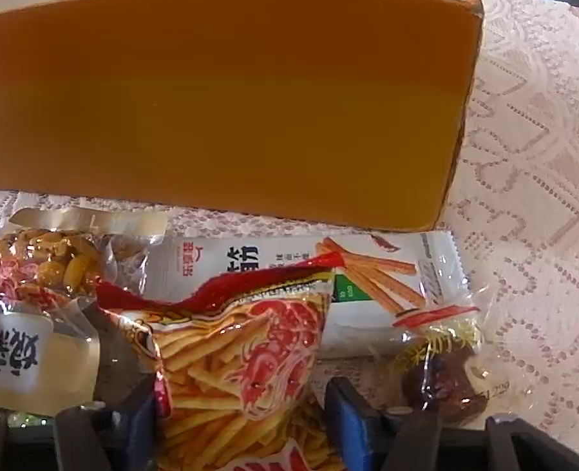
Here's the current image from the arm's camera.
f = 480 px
orange box visible? Reply YES or NO. -> YES.
How far does the camera sit from pixel (370, 93)? No need to be exact. Answer in a sentence. -> Seen from the camera, pixel (370, 93) lies at a depth of 174 millimetres.
Determine whether pixel (378, 398) is located at a distance greater than 400 millimetres from the camera. Reply YES or NO. -> NO.
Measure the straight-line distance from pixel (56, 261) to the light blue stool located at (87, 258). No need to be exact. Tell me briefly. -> I can't spot any light blue stool.
